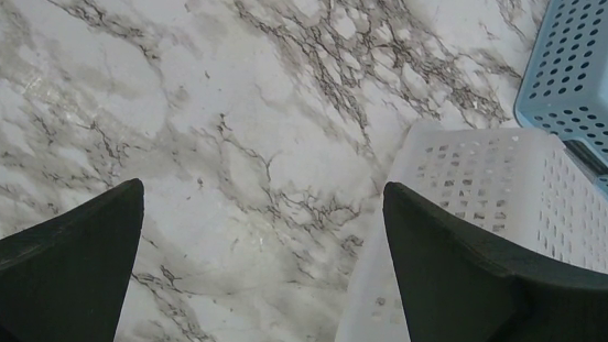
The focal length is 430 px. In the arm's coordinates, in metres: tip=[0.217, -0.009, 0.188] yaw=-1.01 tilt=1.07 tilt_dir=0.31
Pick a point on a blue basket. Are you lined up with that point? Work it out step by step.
Blue basket: pixel (576, 87)
Where the gripper would land if lowered straight down: (167, 196)
Gap right in the image ≈ 0.391 m
Gap up in the image ≈ 0.110 m
Image right, in the arm's axes = (cos(yaw), sin(yaw)) = (cos(-1.01), sin(-1.01)) = (0.532, -0.847)
Image up, in the arm's axes = (-sin(yaw), cos(yaw)) = (0.847, 0.532)
Move = gap right * image right + gap up * image up = 0.391 * (0.532, -0.847) + 0.110 * (0.847, 0.532) = (0.301, -0.273) m
Goal = tip + move = (0.217, -0.009) + (0.301, -0.273) = (0.518, -0.282) m
Distance to move = sqrt(0.301^2 + (-0.273)^2) = 0.406 m
Lined up (within 0.02 m)? 0.406 >= 0.02, so no
